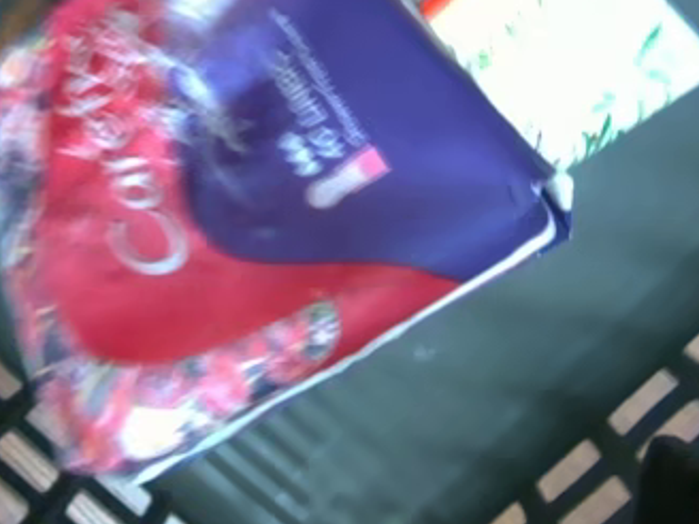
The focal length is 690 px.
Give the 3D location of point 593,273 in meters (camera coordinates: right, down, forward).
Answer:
(0.092, 0.004, 0.276)

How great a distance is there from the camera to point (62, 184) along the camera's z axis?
16.4cm

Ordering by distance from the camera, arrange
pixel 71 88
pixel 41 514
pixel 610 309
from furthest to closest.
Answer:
pixel 610 309 → pixel 41 514 → pixel 71 88

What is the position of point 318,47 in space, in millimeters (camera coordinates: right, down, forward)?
(-7, -48, 153)

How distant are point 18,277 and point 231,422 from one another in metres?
0.06

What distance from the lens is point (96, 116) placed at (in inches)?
6.48

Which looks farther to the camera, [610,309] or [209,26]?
[610,309]

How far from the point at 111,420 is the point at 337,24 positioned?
0.10 m

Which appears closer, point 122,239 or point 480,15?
point 122,239

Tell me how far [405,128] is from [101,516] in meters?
0.20

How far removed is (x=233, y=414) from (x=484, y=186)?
0.07 m

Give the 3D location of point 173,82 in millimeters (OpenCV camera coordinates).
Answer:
(-42, -43, 161)

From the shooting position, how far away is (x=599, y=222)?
0.892ft

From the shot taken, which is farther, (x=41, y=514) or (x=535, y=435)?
(x=535, y=435)

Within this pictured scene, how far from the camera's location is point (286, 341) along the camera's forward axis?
14.3 cm

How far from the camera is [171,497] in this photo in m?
0.30

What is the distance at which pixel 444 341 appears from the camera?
0.29 meters

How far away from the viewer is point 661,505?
87 mm

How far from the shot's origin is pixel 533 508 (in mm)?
281

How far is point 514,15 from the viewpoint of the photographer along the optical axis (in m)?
0.24

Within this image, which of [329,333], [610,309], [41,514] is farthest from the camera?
[610,309]

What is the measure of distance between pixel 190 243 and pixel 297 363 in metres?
0.04
